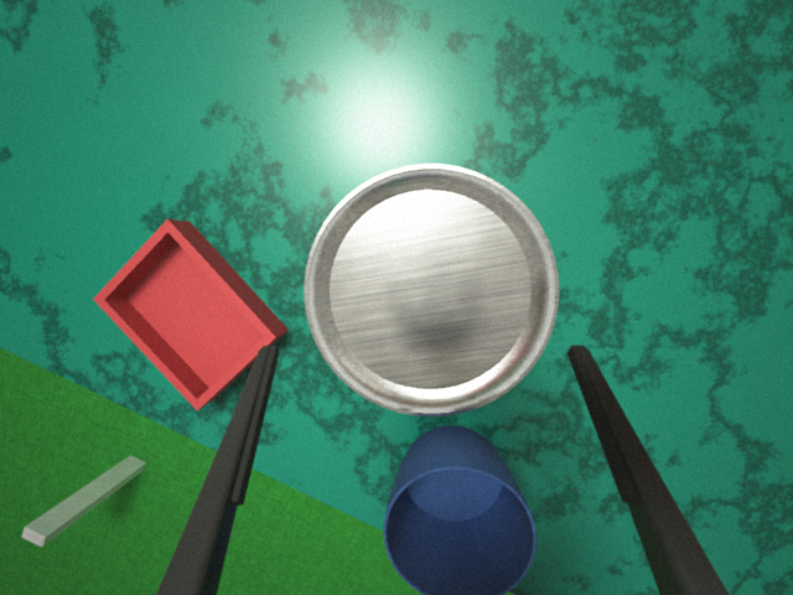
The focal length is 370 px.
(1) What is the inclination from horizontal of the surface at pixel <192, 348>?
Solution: 0 deg
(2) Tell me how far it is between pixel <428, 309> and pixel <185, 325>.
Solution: 8.2 inches
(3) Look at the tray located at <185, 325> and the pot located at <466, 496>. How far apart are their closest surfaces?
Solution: 5.4 inches
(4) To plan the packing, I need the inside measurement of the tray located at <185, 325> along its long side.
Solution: 4.3 inches
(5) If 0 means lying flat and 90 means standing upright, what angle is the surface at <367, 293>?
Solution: 0 deg
